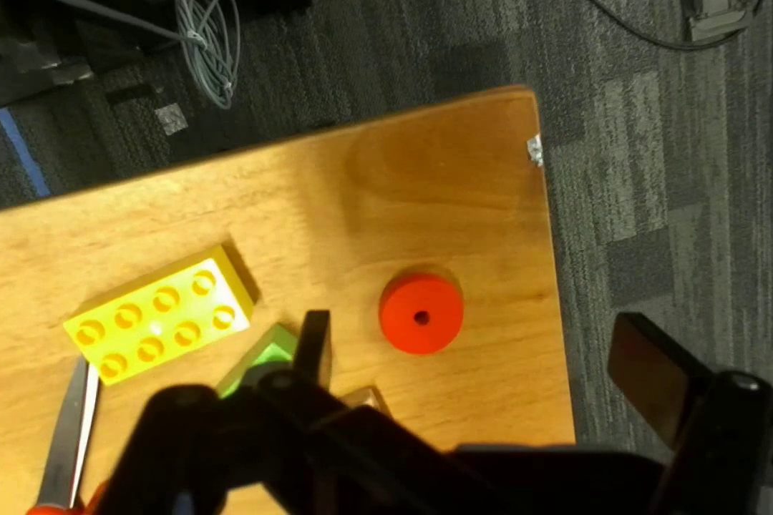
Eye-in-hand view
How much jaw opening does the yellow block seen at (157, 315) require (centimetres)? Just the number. 3.4
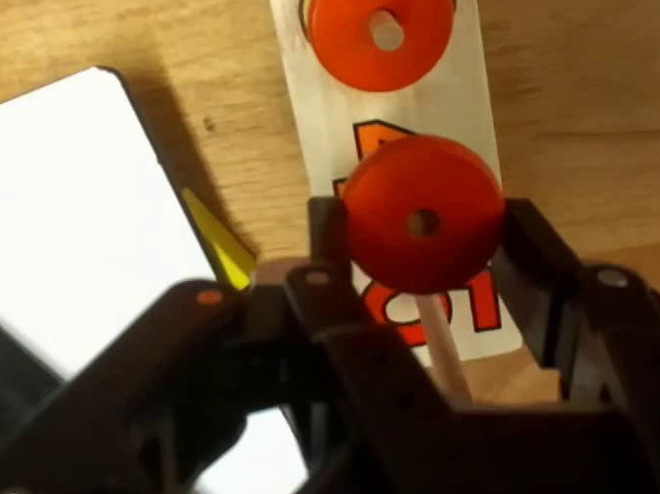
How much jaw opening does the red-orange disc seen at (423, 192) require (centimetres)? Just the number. 3.4
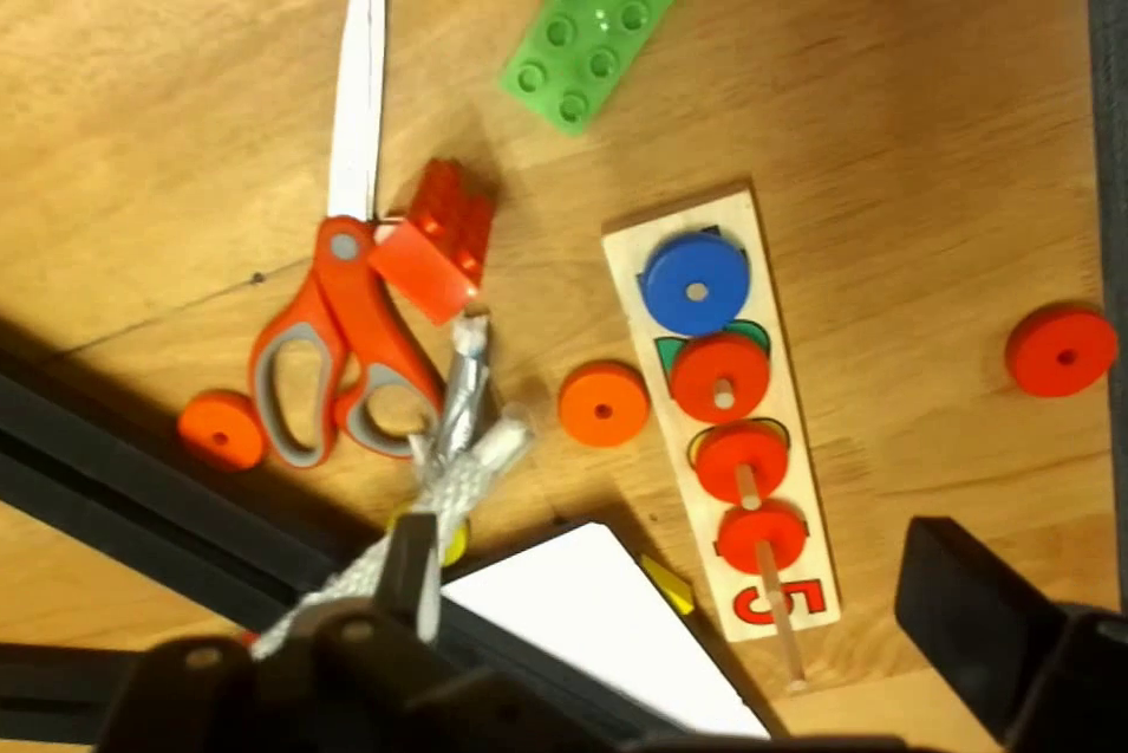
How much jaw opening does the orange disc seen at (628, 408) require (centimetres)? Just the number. 3.7
